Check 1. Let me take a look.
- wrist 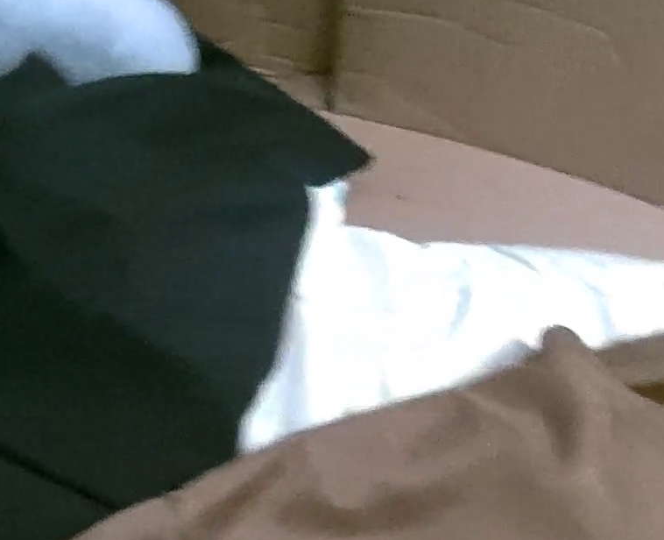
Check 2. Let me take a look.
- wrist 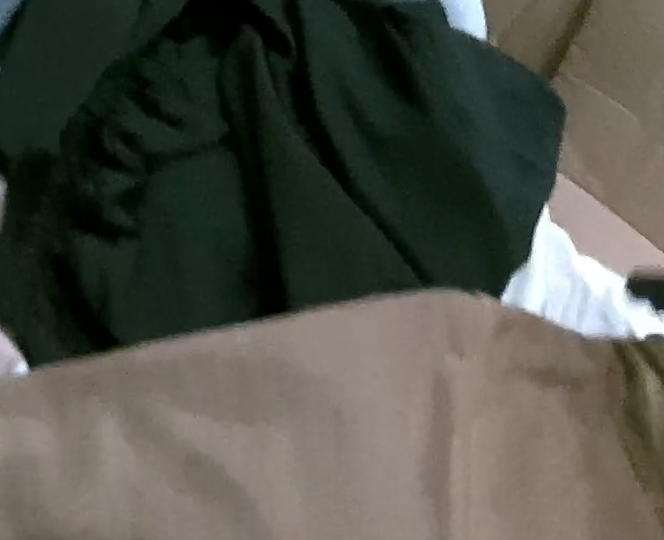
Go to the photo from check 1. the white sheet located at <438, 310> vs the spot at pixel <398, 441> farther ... The white sheet located at <438, 310>.
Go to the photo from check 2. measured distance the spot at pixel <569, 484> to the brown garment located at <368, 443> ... 98 mm.
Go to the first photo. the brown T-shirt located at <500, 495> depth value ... 202 mm.
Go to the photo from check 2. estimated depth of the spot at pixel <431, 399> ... 227 mm.
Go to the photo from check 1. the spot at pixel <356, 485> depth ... 193 mm.
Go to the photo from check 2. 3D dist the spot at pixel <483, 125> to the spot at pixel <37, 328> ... 198 mm.
